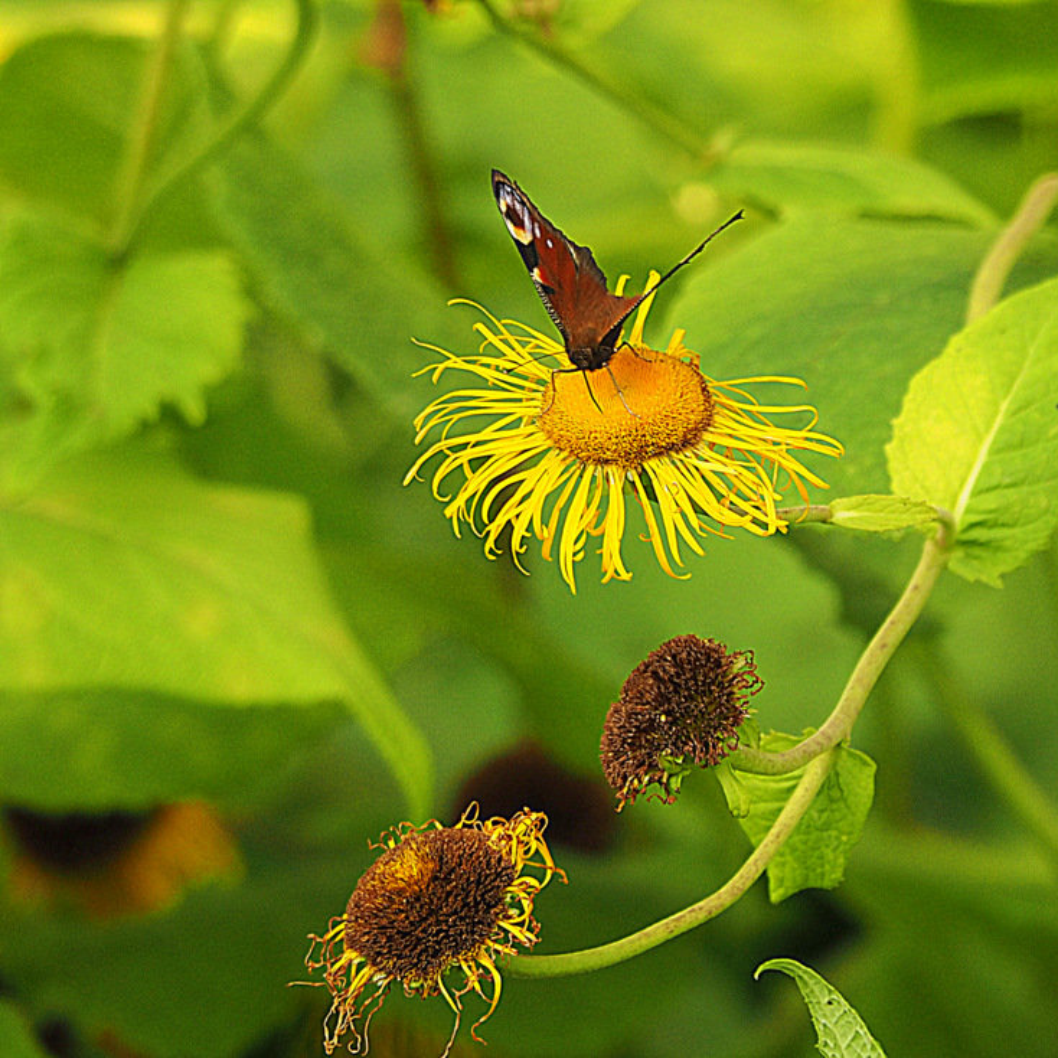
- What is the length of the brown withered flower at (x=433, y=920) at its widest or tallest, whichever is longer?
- 0.042 m.
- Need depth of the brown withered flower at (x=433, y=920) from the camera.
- 0.316 m.
